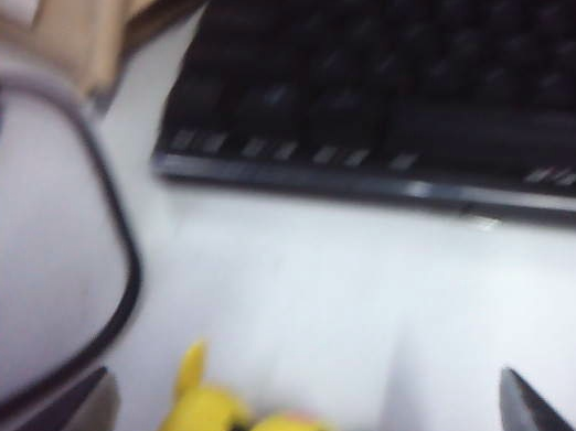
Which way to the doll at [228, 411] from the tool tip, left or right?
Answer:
Left
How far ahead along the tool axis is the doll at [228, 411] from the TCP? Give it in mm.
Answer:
18 mm
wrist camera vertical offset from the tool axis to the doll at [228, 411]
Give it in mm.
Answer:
35 mm down
